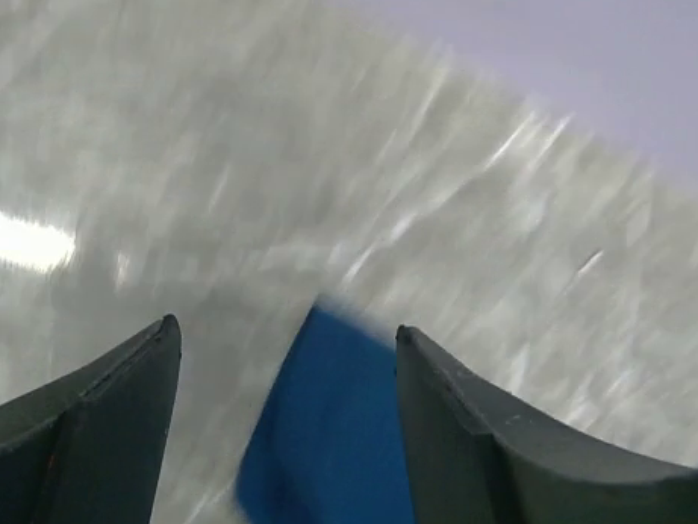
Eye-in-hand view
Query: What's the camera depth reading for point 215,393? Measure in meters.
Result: 0.327 meters
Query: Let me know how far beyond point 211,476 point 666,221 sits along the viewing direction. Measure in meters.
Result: 0.148 meters
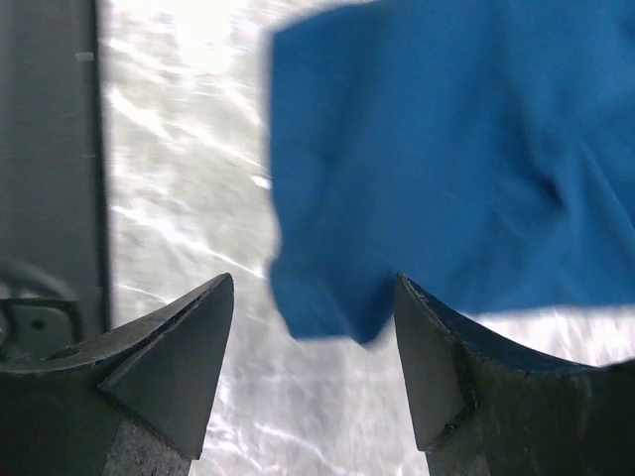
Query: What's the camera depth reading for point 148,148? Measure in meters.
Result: 0.183 meters
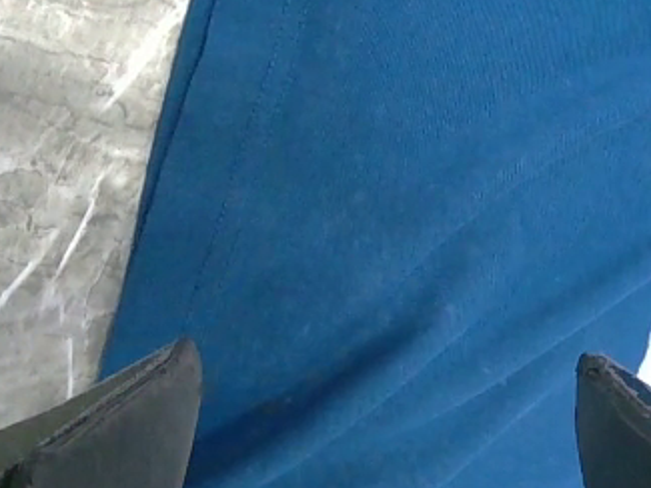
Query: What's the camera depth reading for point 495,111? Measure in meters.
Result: 0.262 meters
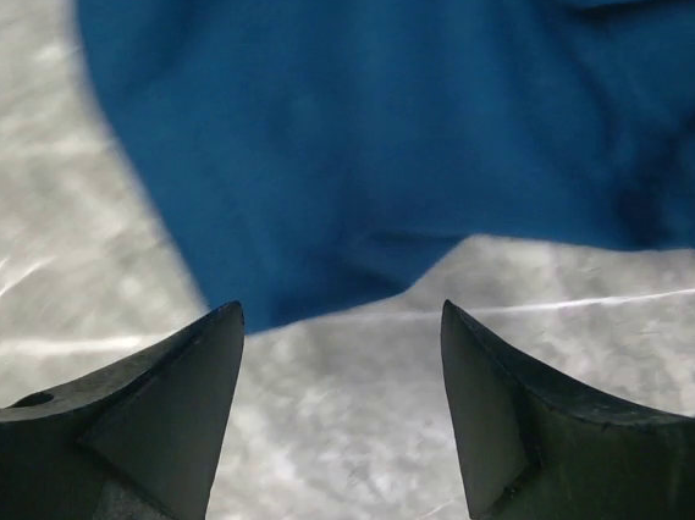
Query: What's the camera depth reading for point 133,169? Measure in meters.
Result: 0.156 meters
